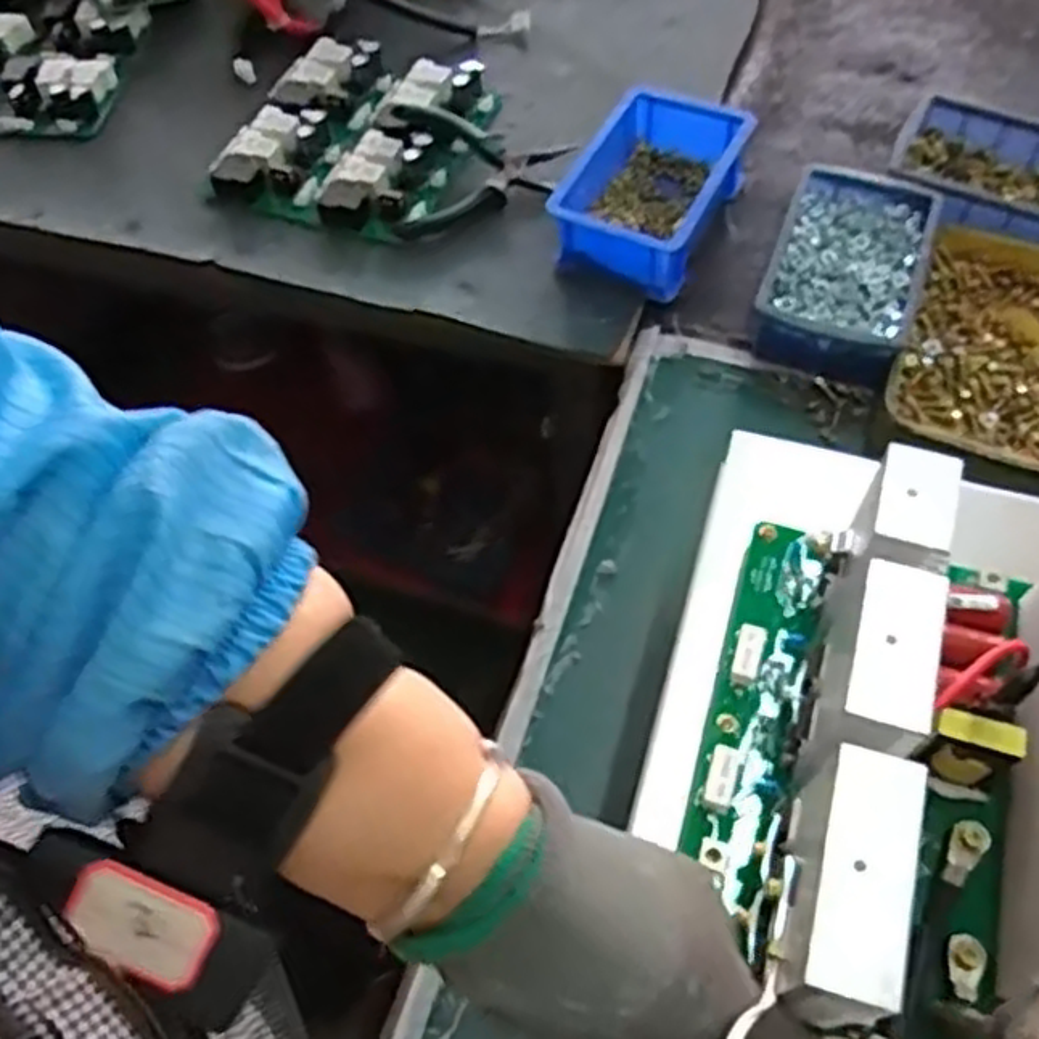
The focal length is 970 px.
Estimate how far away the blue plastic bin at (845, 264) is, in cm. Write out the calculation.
Endpoints: (873, 173), (815, 373)
Physical size ≈ 13.9 cm
Apparent size = sqrt((873 - 815)^2 + (373 - 173)^2) = 208 px
Distance from the camera = focal length * physical size / apparent size = 970 * 13.9 / 208 = 64.8 cm
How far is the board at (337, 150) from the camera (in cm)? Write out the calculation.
Endpoints: (214, 158), (470, 156)
Physical size ≈ 20.3 cm
Apparent size = sqrt((470 - 214)^2 + (158 - 156)^2) = 256 px
Distance from the camera = focal length * physical size / apparent size = 970 * 20.3 / 256 = 76.9 cm
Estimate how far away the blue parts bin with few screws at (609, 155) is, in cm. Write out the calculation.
Endpoints: (699, 100), (601, 269)
Physical size ≈ 14.0 cm
Apparent size = sqrt((699 - 601)^2 + (269 - 100)^2) = 195 px
Distance from the camera = focal length * physical size / apparent size = 970 * 14.0 / 195 = 69.6 cm
